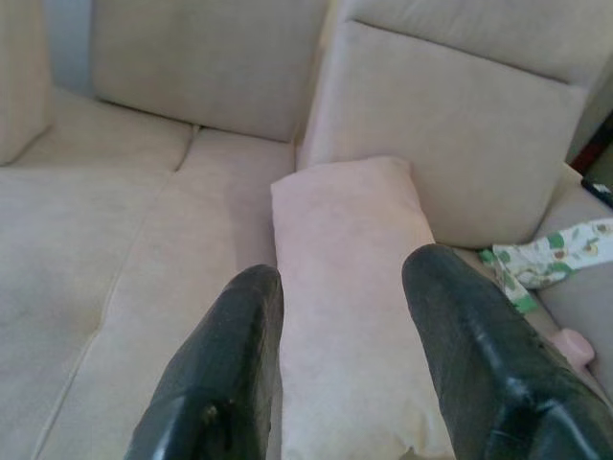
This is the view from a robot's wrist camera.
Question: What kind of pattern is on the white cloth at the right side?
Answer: A green leaf-like print

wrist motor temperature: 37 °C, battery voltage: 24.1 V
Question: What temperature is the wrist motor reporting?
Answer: The wrist motor is reporting 37 °C.

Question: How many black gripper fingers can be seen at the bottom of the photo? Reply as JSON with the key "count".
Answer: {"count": 2}

Question: When you look at this picture and think about how far things are from the camera, which would you say is nearer, the pillow located at (345,287) or pixel (460,263)?
Answer: pixel (460,263)

Question: Need depth of pixel (130,154) from the camera. Use meters. A rough figure will do. Just the number.
Answer: 0.84

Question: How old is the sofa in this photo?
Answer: I can't tell the sofa's age from the photo.

